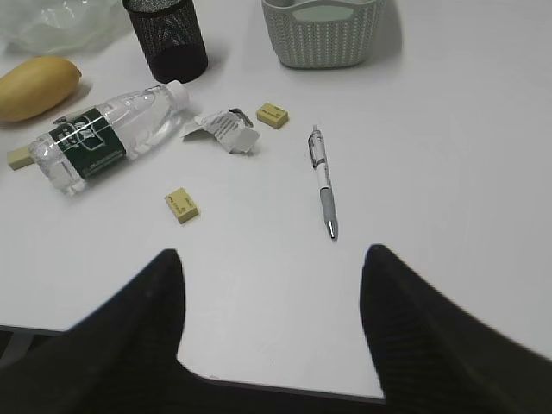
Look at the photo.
1. the camera and the eraser at pixel (183, 205) less than 62 cm apart? Return a boolean.
true
2. is the surface at (7, 37) closer than 89 cm to the camera
Return a boolean.
true
3. How far back from the lens is the surface at (270, 15)?
49 cm
4. How far into the scene is the surface at (303, 25), counting from the camera?
48 cm
5. Can you tell if the surface at (466, 196) is closer to the camera than the surface at (263, 345)? Return a boolean.
false
6. Checking: how far is the surface at (115, 102) from my camera right now?
46 cm
